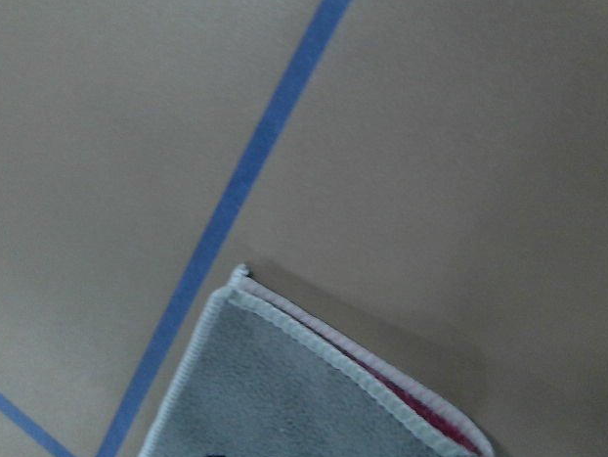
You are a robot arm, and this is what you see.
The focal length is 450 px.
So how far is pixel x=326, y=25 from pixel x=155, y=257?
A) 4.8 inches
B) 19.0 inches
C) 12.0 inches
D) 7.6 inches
A
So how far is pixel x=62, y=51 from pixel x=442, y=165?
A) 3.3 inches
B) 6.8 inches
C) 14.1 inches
B
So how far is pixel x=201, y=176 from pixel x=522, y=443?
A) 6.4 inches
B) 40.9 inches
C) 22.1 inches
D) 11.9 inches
A
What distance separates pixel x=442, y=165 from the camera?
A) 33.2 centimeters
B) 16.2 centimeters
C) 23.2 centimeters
B
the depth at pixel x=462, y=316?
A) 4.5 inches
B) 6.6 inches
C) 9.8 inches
B
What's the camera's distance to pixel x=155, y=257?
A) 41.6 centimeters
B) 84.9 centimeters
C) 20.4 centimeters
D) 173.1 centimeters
C
